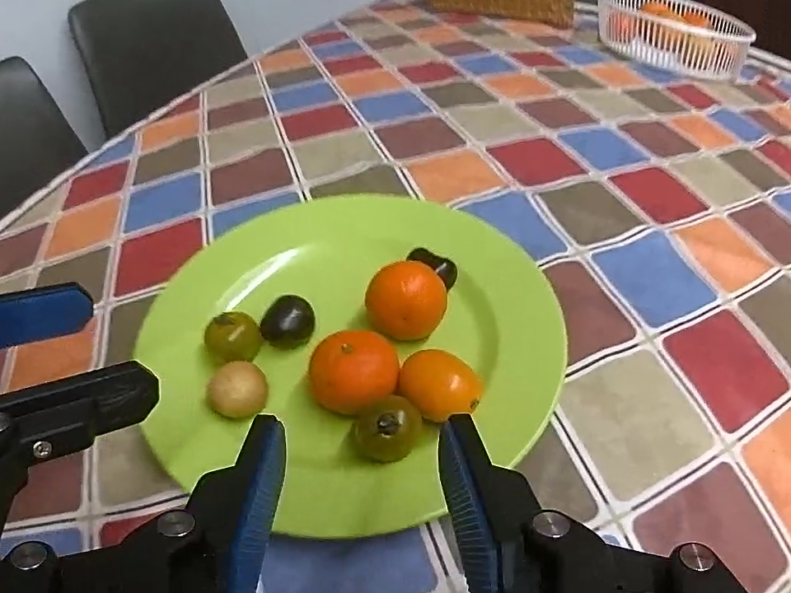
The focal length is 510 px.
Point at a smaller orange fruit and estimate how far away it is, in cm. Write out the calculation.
Position in the image: (438, 384)
Edges: (409, 356), (467, 412)
Size in the image = √((467 - 409)² + (412 - 356)²) = 81 px
True size ≈ 3.5 cm
Distance = focal length × true size / size in the image = 510 × 3.5 / 81 = 22.0 cm
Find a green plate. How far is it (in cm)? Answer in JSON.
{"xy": [320, 249], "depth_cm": 31.1}
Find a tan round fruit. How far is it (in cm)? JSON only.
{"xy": [237, 391], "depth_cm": 22.0}
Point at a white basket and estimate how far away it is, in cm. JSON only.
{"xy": [713, 53], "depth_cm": 52.3}
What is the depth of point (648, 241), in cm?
30.6
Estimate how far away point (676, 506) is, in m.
0.18
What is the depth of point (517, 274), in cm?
26.8
